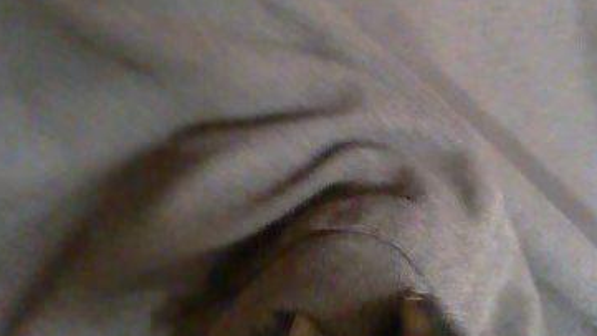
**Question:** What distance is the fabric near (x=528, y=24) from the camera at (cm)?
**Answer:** 16.1 centimetres or so.

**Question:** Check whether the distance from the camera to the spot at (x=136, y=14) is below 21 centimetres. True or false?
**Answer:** True.

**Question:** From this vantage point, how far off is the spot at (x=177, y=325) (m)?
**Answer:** Somewhere near 0.146 metres.

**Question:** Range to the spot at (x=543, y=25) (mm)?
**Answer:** The depth is 162 millimetres.

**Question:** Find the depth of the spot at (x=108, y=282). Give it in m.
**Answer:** About 0.143 metres from the camera.

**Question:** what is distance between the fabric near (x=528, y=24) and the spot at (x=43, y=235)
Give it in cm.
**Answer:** Roughly 15.0 centimetres.

